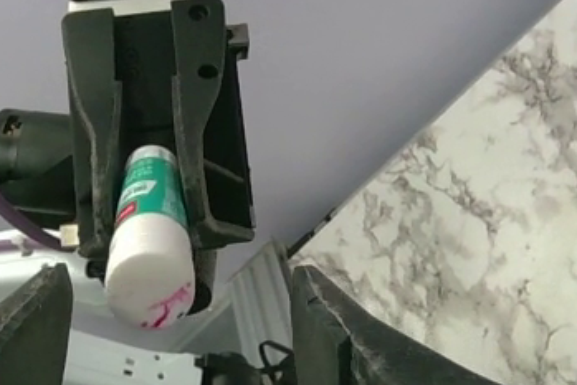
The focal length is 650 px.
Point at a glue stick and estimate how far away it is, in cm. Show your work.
Pixel: (151, 280)
Edge pixels: (113, 237), (187, 237)
Span in the image = 187 - 113 = 74 px
Physical span ≈ 1.7 cm
Depth = focal length * physical span / span in the image = 650 * 1.7 / 74 = 14.9 cm
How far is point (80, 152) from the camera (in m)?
0.259
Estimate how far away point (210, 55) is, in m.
0.247
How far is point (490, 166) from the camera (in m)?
0.641
